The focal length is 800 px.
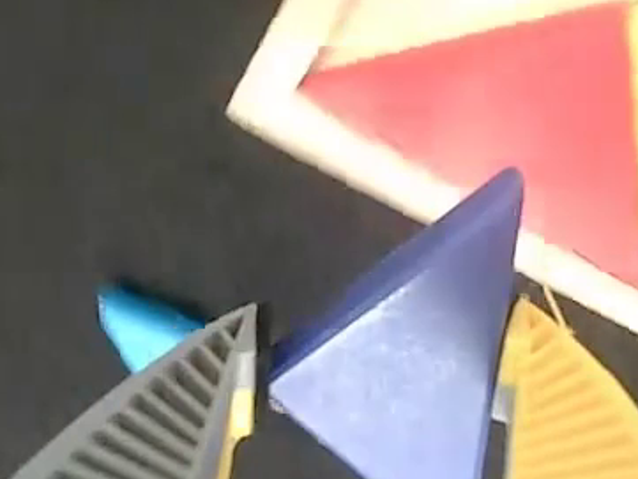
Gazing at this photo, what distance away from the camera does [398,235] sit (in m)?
0.193

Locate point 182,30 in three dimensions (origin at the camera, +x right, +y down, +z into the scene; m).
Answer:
(-0.030, -0.045, 0.173)

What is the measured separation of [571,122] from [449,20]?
3.8cm

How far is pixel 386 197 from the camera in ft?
0.629

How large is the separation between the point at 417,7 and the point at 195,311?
93 mm

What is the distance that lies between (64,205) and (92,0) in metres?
0.050

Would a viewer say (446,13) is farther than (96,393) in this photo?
No

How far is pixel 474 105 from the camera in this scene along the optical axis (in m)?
0.182

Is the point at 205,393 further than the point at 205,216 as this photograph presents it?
No

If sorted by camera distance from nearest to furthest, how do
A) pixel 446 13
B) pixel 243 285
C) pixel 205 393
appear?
1. pixel 205 393
2. pixel 446 13
3. pixel 243 285

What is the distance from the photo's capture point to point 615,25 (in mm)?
173

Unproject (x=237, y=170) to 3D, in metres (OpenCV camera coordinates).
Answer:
(-0.019, -0.016, 0.187)

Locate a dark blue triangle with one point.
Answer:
(400, 391)

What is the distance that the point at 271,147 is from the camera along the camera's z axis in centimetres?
18.4

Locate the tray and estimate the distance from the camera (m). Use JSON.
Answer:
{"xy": [274, 101], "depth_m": 0.182}

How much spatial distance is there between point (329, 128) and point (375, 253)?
0.033 metres

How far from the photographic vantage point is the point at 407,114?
18.3 centimetres

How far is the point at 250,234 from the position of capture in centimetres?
19.4

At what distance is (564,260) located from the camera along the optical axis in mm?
199
